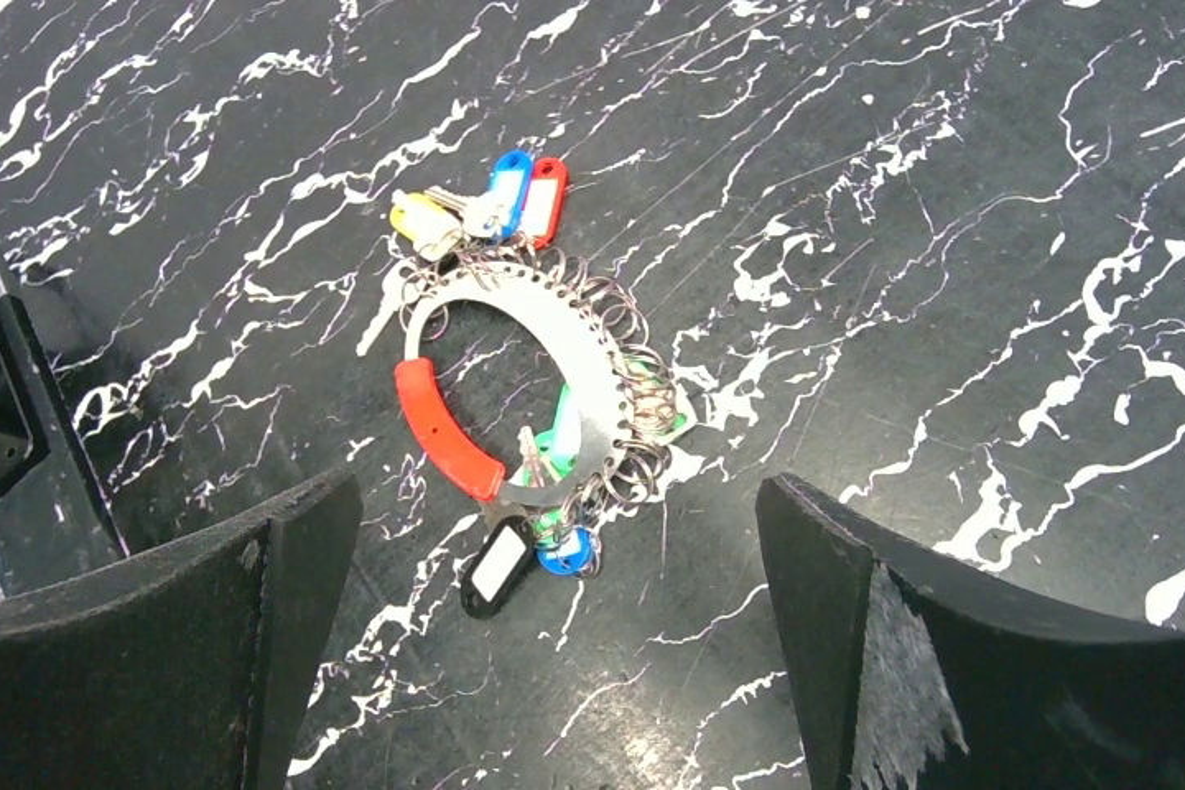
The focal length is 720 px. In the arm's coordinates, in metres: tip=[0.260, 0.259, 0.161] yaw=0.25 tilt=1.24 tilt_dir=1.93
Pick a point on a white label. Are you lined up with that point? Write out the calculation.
White label: pixel (506, 552)
Going straight down, the gripper lands at: (674, 569)
Gap right in the image ~ -0.068 m
Gap up in the image ~ 0.009 m
Image right, in the arm's axes = (cos(yaw), sin(yaw)) = (cos(0.25), sin(0.25)) = (0.969, 0.247)
Image up, in the arm's axes = (-sin(yaw), cos(yaw)) = (-0.247, 0.969)
Move = gap right * image right + gap up * image up = -0.068 * (0.969, 0.247) + 0.009 * (-0.247, 0.969) = (-0.068, -0.008) m
Goal = tip + move = (0.260, 0.259) + (-0.068, -0.008) = (0.192, 0.251) m
Length of the move = sqrt((-0.068)**2 + (-0.008)**2) = 0.068 m
Lined up (within 0.02 m)? 0.068 >= 0.02, so no
